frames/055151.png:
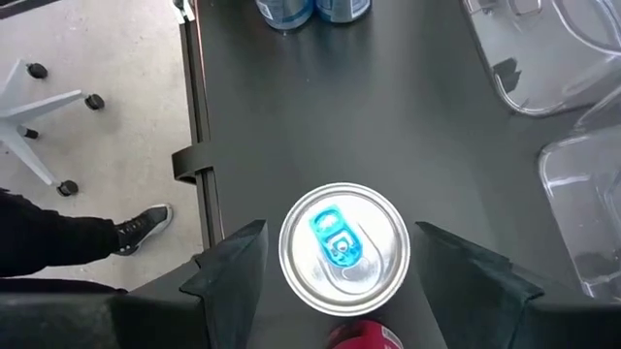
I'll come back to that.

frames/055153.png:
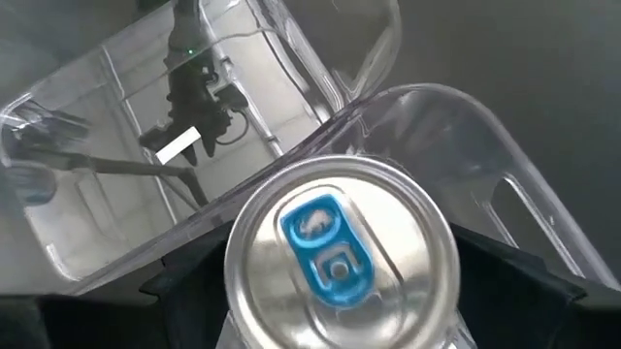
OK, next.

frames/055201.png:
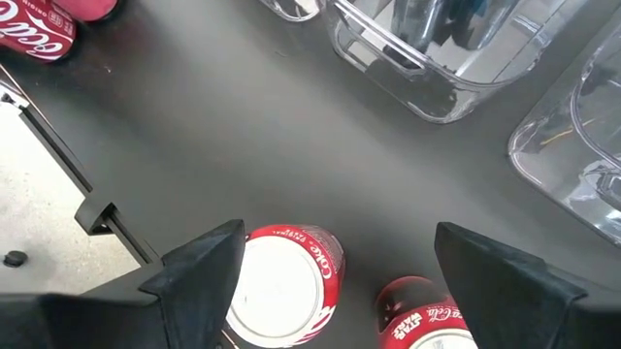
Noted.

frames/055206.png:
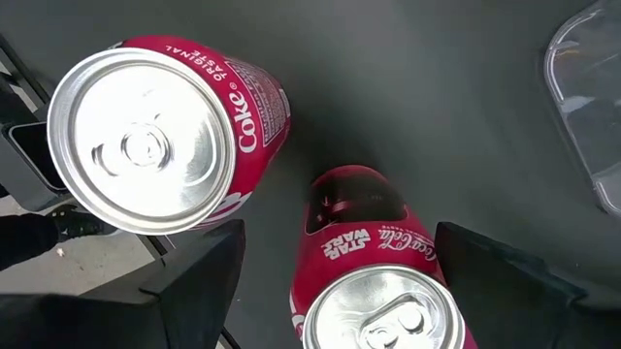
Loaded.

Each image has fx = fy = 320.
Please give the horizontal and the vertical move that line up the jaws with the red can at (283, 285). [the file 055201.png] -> 25 mm left, then 53 mm down
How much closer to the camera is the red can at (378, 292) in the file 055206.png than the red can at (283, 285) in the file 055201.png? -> 57 mm
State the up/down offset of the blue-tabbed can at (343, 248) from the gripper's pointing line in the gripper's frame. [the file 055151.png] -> 16 mm down
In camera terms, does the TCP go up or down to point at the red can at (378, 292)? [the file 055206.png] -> down
